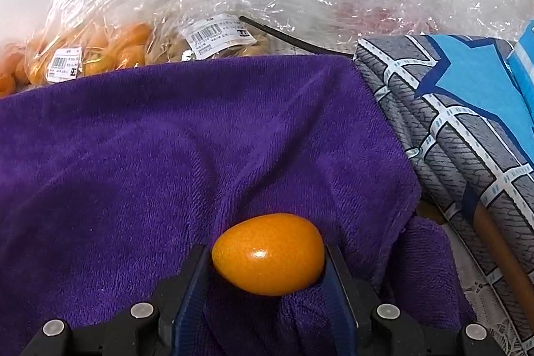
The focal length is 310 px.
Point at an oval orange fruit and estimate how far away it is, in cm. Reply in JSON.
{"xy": [271, 255], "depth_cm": 9.8}
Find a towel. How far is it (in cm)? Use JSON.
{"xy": [93, 184], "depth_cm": 16.3}
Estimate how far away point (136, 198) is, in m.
0.16
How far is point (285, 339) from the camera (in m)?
0.10
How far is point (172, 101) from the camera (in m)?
0.20
